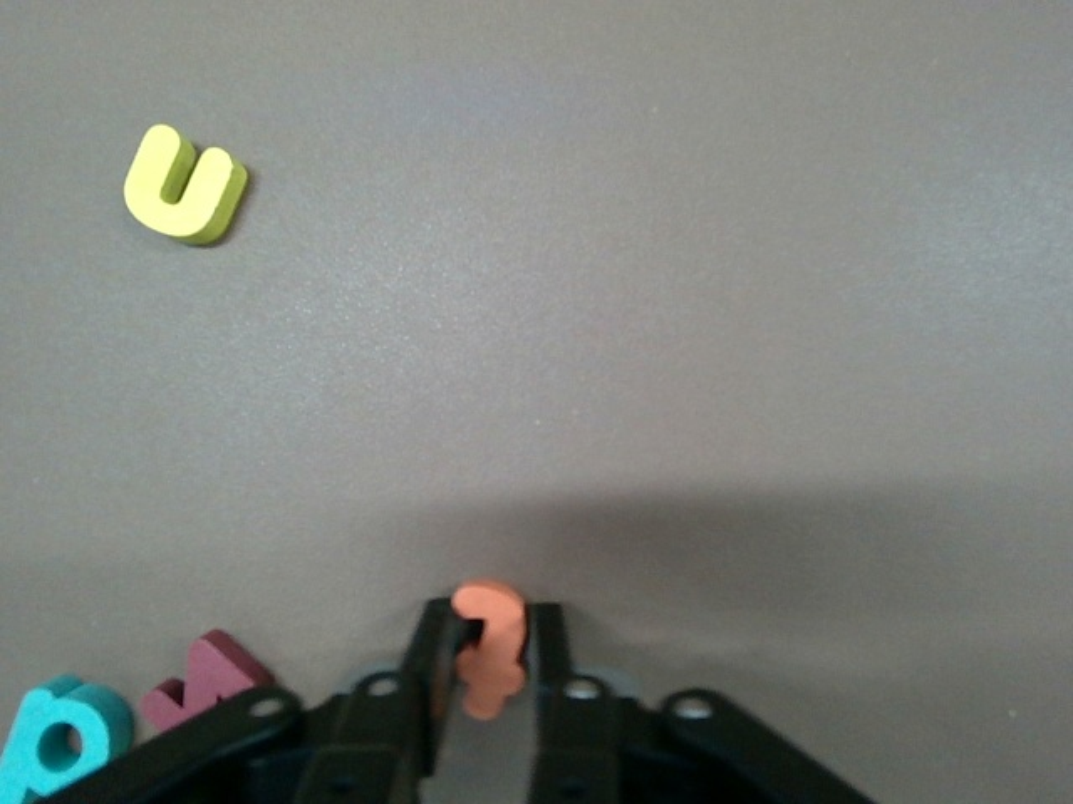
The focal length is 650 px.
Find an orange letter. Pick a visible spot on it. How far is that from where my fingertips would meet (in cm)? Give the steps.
Where the fingertips would meet: at (497, 640), depth ~ 16.4 cm
Orange letter: at (488, 645), depth ~ 14.6 cm
Ahead = object depth - fingertip depth = 14.6 - 16.4 = -1.8 cm
Right of the fingertips ~ -0.1 cm
Down from the fingertips ~ -0.5 cm
Total distance = sqrt(ahead**2 + right**2 + down**2) = sqrt((-1.8)**2 + (-0.1)**2 + (-0.5)**2) = 1.9 cm
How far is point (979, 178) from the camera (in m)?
0.16
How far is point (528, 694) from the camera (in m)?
0.16
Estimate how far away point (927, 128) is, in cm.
15.9
